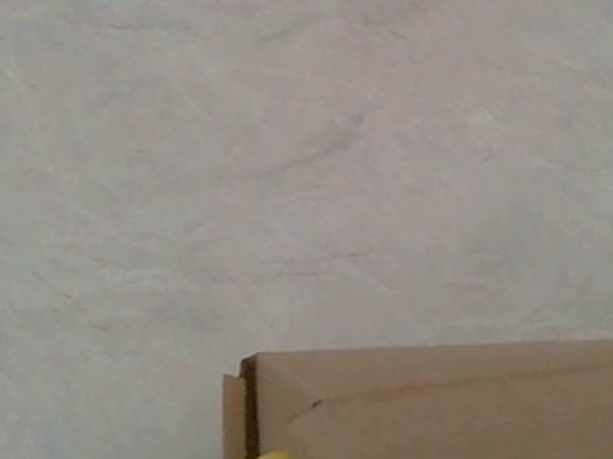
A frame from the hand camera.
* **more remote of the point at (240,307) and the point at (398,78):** the point at (398,78)
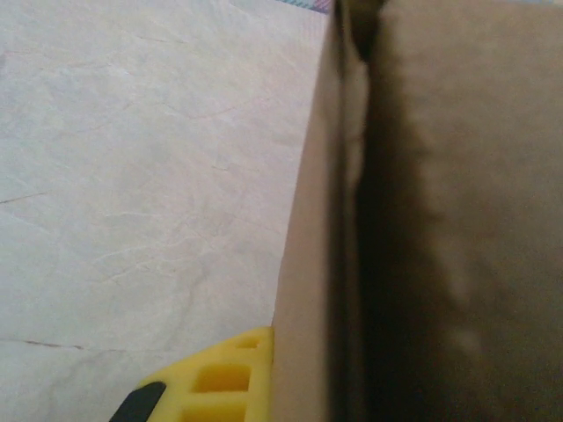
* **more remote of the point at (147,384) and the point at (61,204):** the point at (61,204)
